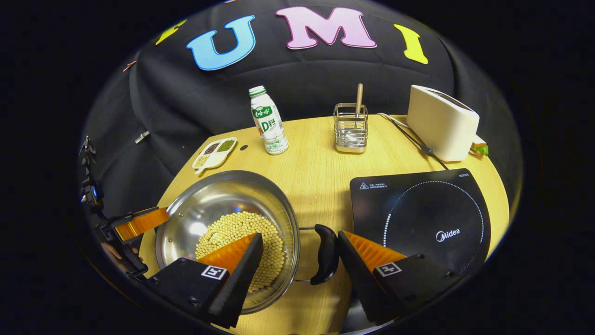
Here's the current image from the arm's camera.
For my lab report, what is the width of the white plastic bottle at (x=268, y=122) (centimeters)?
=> About 6.2 cm, judging by the image.
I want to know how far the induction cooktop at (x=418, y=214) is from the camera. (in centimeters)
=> Depth: 14.6 cm.
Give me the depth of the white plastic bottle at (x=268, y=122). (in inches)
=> Roughly 12.7 in from the viewpoint.
